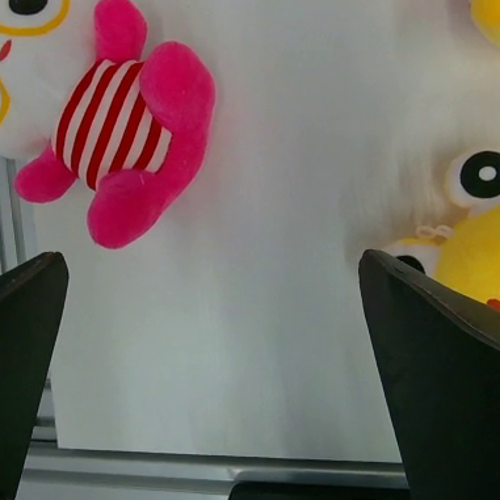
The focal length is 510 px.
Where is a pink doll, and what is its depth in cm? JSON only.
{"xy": [83, 106], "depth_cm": 27.9}
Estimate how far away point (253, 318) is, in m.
0.33
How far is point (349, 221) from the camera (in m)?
0.31
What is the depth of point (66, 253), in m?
0.37
